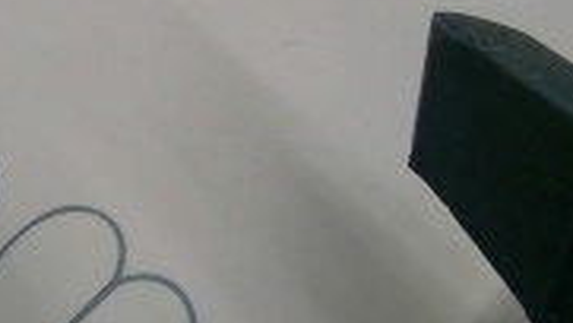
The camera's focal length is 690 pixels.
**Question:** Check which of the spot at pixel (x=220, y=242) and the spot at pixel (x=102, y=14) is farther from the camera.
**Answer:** The spot at pixel (x=102, y=14)

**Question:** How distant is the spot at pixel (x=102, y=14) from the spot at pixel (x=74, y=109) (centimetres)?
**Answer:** Roughly 2.8 cm

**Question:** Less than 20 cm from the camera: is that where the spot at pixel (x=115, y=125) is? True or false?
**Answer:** True

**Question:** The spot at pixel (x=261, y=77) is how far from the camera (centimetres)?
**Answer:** Roughly 16.1 cm

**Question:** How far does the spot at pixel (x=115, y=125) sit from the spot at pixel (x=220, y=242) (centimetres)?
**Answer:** Roughly 3.8 cm

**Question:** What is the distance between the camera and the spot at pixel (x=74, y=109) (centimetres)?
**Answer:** Roughly 16.1 cm

